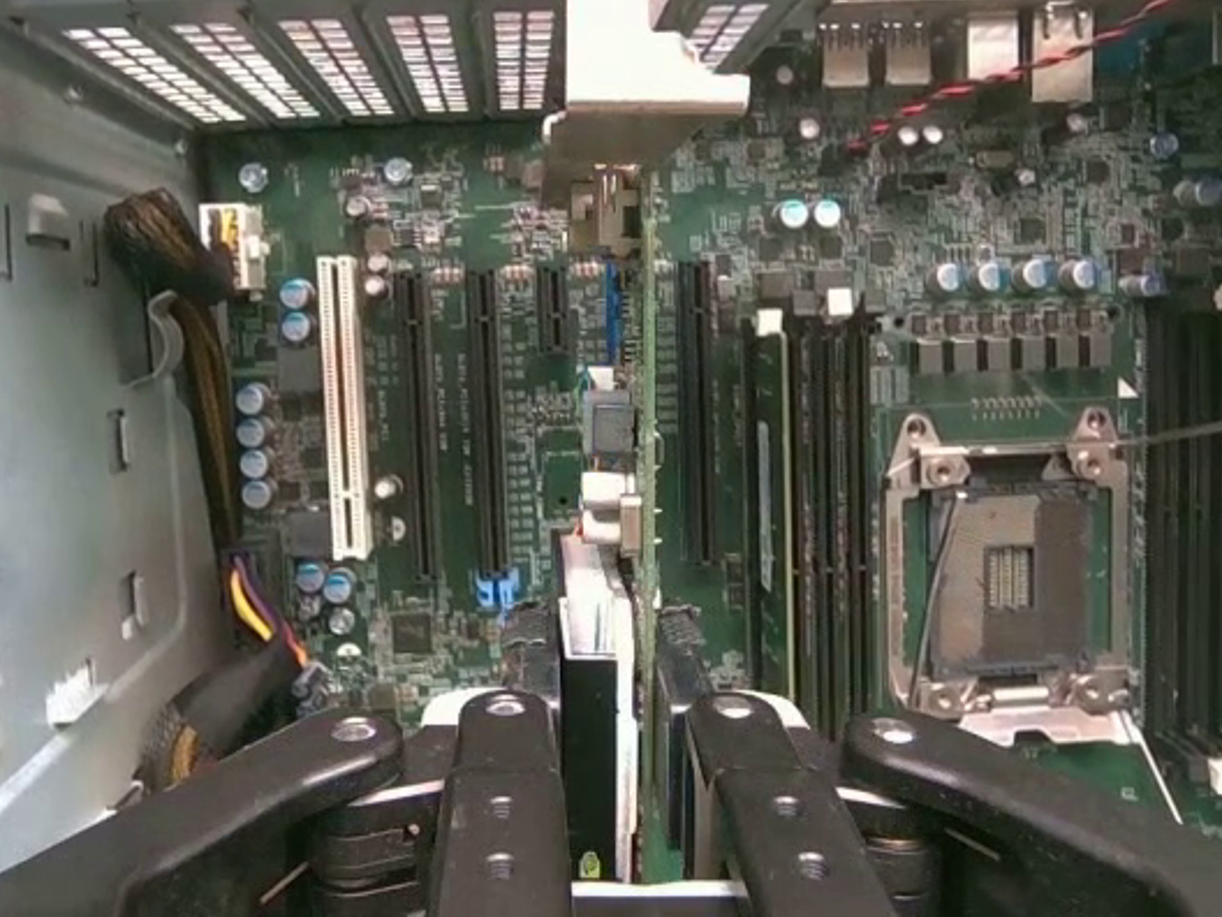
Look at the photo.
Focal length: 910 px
[request] Checking: how far is the green motherboard at (970, 225) from my camera right now?
A) 12cm
B) 27cm
[reply] B
[request] Where along the depth axis is the bare CPU socket at (1012, 582), counting from the camera?
A) 13cm
B) 28cm
C) 3cm
D) 6cm
[reply] B
[request] To pick up the bare CPU socket at (1012, 582), how wide is it across?
A) 8cm
B) 4cm
C) 16cm
[reply] A
